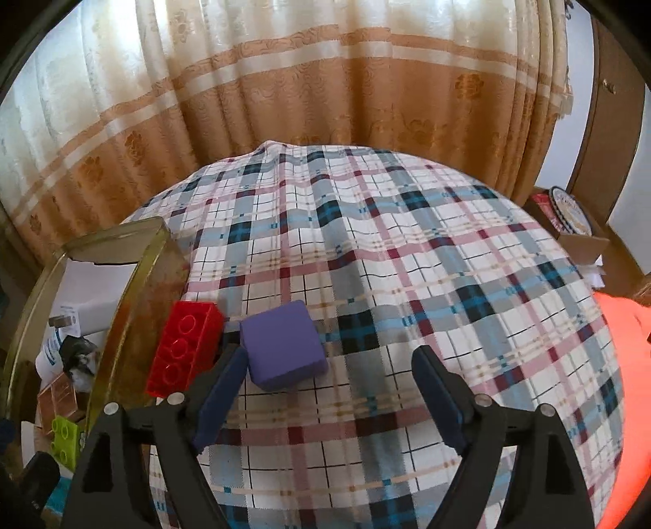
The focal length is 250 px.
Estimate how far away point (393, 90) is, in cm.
37.9
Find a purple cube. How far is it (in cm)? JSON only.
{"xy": [281, 342], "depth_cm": 12.1}
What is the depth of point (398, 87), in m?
0.400
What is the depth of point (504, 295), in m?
0.138
